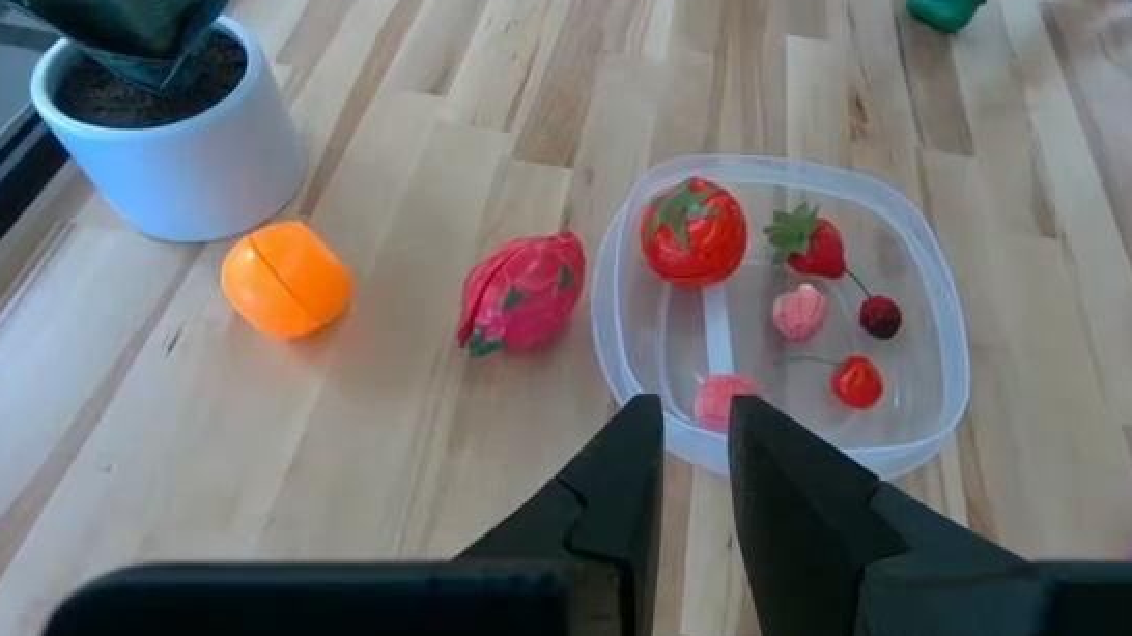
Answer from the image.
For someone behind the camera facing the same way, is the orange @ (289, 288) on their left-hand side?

Yes.

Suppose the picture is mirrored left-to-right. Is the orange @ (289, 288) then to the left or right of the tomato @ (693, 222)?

Right.

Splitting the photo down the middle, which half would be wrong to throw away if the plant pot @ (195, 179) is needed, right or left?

Left.

